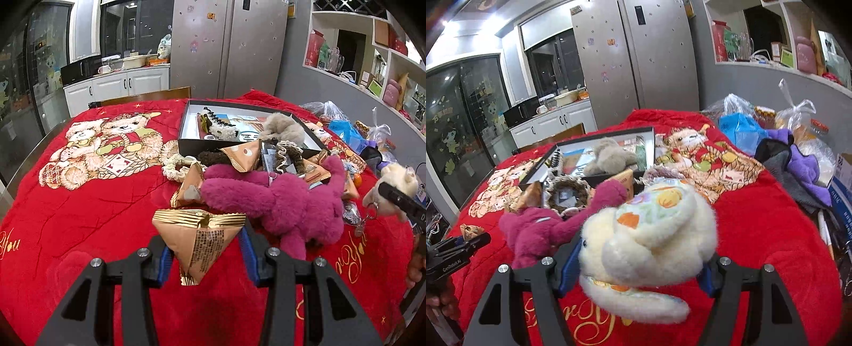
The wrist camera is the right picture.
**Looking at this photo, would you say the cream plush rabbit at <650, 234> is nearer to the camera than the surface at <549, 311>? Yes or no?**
no

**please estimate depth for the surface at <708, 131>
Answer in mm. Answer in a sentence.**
The camera sees the surface at <708, 131> at a depth of 387 millimetres.

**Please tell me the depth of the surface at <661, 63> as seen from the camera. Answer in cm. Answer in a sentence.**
From where the picture was taken, the surface at <661, 63> is about 99.0 centimetres away.

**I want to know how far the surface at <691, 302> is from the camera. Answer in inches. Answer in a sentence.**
The surface at <691, 302> has a depth from the camera of 5.1 inches.

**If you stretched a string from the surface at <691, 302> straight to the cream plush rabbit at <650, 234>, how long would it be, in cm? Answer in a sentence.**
The surface at <691, 302> and the cream plush rabbit at <650, 234> sit about 12.6 centimetres from each other.

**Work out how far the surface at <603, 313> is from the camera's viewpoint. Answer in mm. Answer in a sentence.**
The camera is separated from the surface at <603, 313> by 132 millimetres.

